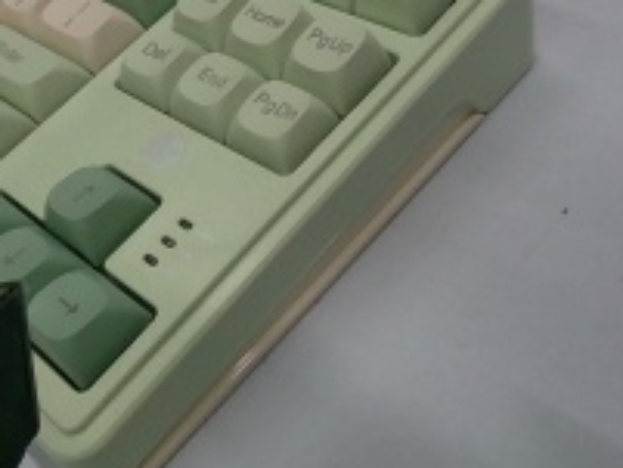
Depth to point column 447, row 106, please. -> It's 156 mm away.
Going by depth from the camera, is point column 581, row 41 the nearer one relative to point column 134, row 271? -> no
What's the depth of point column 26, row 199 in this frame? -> Approximately 147 mm.
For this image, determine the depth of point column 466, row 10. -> Close to 154 mm.
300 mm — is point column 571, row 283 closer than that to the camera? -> yes
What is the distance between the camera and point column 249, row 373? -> 139 mm from the camera.
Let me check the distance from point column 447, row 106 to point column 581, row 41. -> I'd say 56 mm.
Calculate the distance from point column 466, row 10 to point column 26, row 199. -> Looks like 107 mm.
